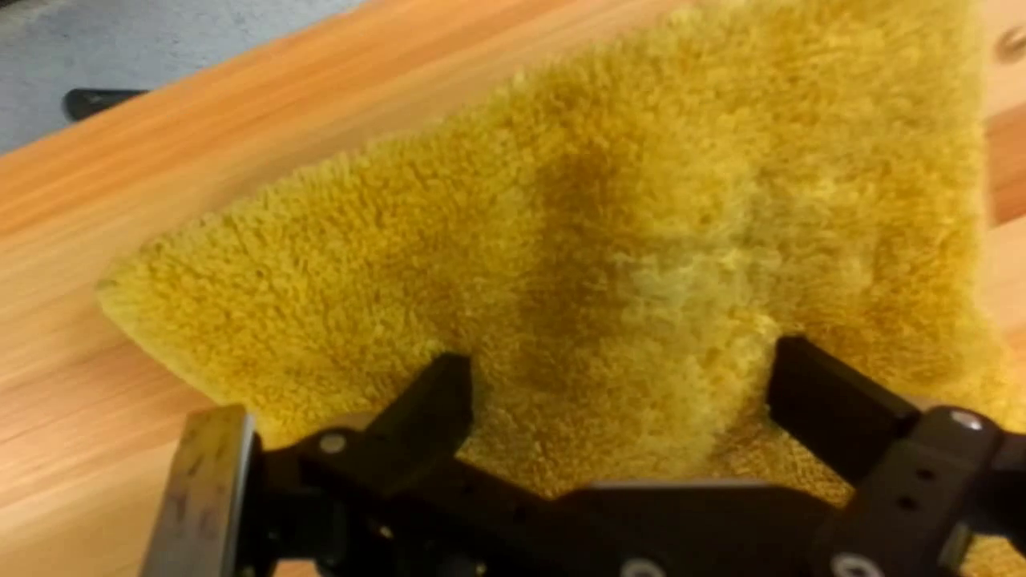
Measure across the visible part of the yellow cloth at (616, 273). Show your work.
Actual size ≈ 20.2 cm
Endpoints: (128, 335), (979, 228)
Size in the image = √((979 - 128)² + (335 - 228)²) = 858 px
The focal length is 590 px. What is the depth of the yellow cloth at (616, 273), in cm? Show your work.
Distance from the camera = focal length · actual size / size in the image = 590 · 20.2 / 858 = 13.9 cm
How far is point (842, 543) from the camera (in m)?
0.07
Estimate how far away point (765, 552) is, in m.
0.08
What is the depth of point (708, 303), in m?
0.14
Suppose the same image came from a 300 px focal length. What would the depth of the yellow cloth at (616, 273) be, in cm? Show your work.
Distance from the camera = focal length · actual size / size in the image = 300 · 20.2 / 858 = 7.1 cm
